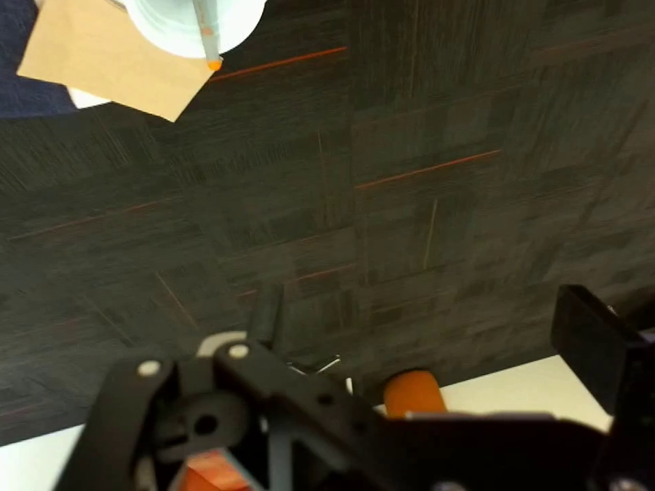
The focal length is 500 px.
Tell me how far it is between the point at (348, 415) and the pen at pixel (206, 30). Answer in feet. No need to be exact. Digits only.
=> 1
Tell me how far it is between the point at (28, 384) and the point at (144, 273). Answer in feet. No need to be exact. Digits only.
=> 4
Tell me how far it is between the point at (532, 124) and the point at (477, 356). Answer in feet. No need to be exact. Digits only.
=> 9
Tell me how far it is between the point at (132, 311) and the point at (164, 339). Answer in feet. No need to be exact. Digits only.
=> 1
I'd like to know how much farther the point at (144, 273) is than the pen at pixel (206, 30) from where the camera is. Answer in feet. No need to be exact. Digits only.
=> 6
Estimate how far from the lens the point at (132, 311) is. Answer in feet. No need to be exact. Digits only.
=> 7
